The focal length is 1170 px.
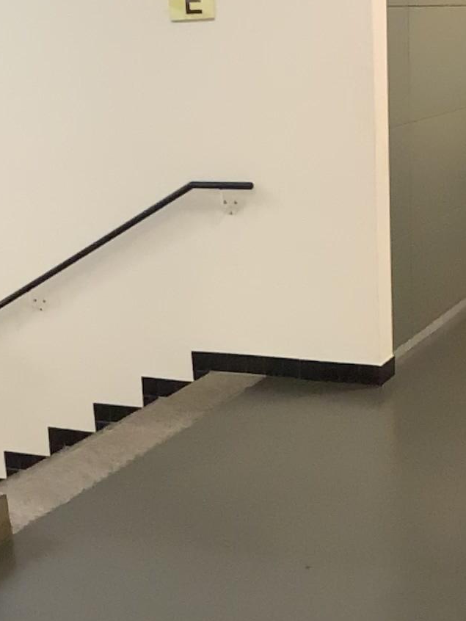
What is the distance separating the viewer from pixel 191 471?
4277 mm

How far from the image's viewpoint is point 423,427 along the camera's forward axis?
15.0ft

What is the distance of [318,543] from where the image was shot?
11.7 ft

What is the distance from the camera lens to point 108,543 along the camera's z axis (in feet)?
12.1

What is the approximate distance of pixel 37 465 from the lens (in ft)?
14.5
